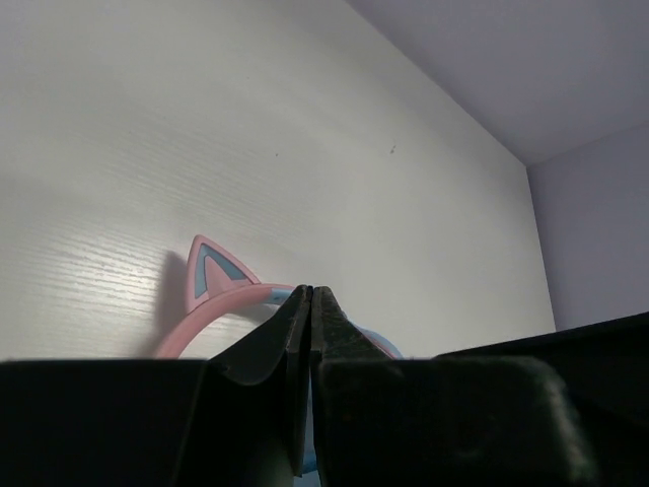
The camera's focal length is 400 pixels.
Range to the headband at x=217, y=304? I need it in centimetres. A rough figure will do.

25

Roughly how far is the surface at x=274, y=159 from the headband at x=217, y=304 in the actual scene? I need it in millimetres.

156

